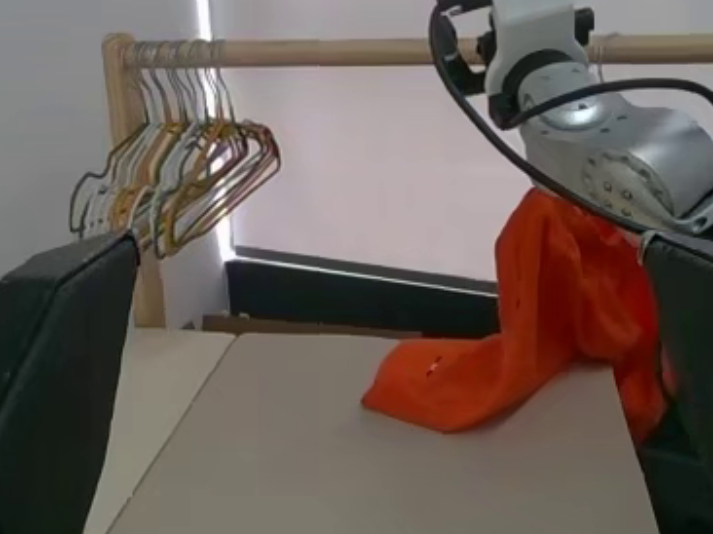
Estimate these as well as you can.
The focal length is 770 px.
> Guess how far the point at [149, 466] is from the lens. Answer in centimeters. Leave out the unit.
60.5
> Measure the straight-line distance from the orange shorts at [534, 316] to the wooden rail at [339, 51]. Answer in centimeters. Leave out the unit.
31.1
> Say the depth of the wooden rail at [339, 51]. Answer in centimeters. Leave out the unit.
73.8
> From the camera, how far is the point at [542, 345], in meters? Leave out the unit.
0.685
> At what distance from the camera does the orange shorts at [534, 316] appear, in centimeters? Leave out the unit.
66.0
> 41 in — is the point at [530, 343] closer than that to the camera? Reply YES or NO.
YES
